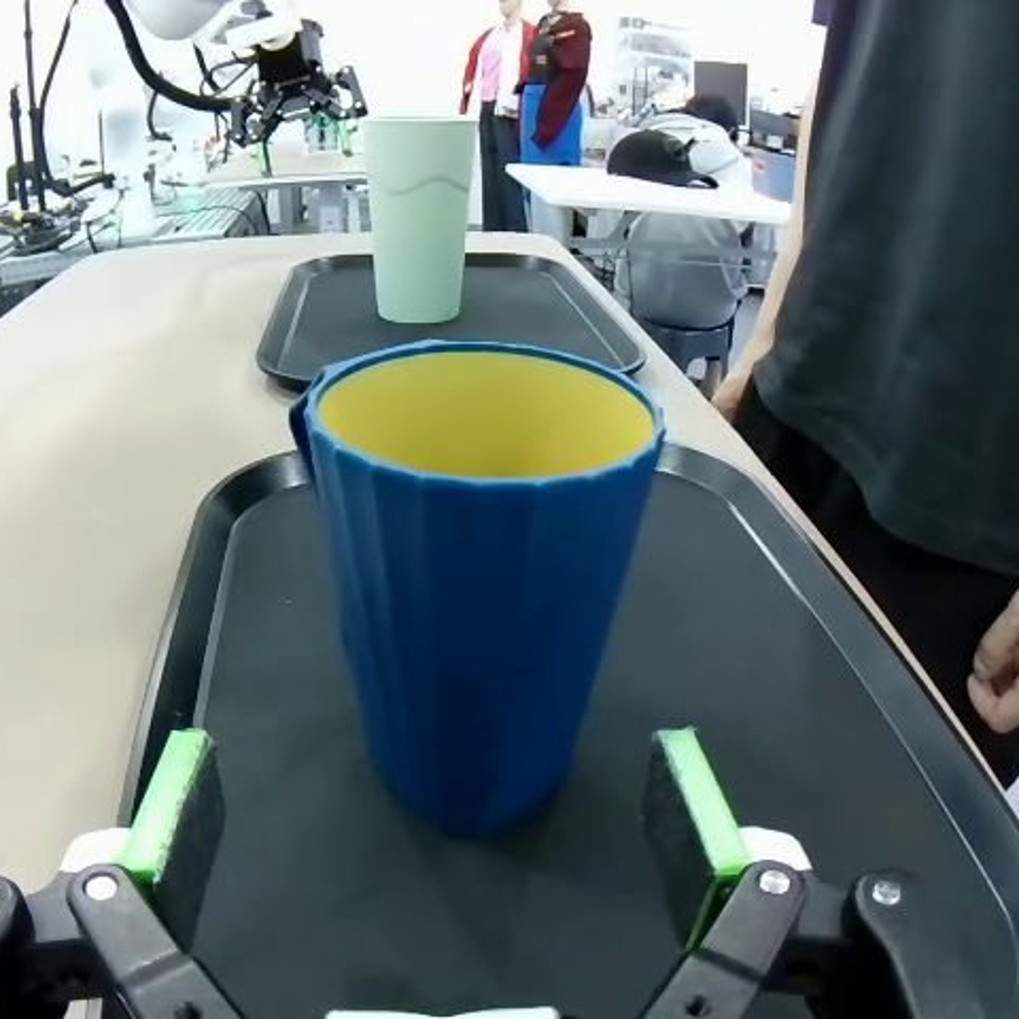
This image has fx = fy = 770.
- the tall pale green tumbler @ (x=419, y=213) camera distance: 53.4 centimetres
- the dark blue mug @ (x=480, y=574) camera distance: 15.2 centimetres
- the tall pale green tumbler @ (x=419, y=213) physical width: 7.2 centimetres
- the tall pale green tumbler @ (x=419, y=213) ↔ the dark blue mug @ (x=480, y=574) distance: 45.2 centimetres
